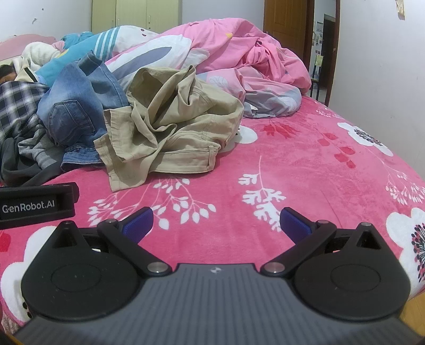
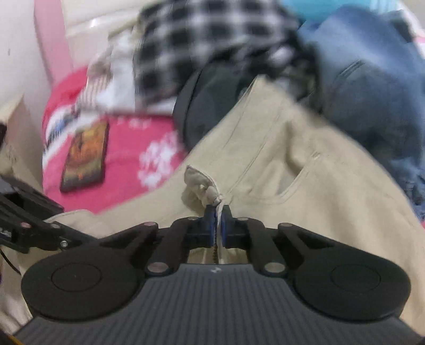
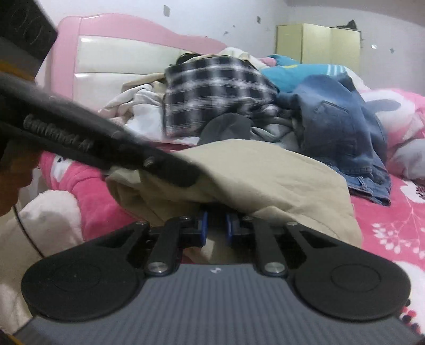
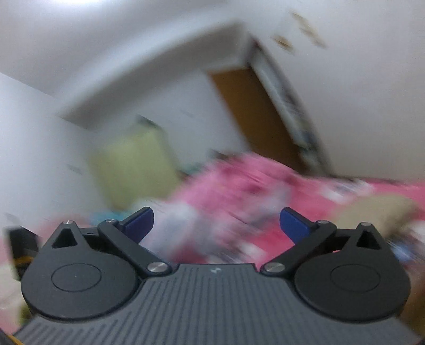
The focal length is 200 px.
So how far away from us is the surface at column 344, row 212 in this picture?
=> approximately 49.7 cm
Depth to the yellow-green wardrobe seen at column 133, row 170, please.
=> approximately 244.0 cm
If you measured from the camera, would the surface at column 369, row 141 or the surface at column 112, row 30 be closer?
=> the surface at column 369, row 141
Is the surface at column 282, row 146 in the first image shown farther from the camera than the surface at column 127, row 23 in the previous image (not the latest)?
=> no
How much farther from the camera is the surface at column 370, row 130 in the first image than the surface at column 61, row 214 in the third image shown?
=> 110.3 cm
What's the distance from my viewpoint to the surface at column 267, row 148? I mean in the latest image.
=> approximately 270.6 cm
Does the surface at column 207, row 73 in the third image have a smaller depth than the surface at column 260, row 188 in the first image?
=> no
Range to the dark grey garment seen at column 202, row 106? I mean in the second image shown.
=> approximately 24.5 cm
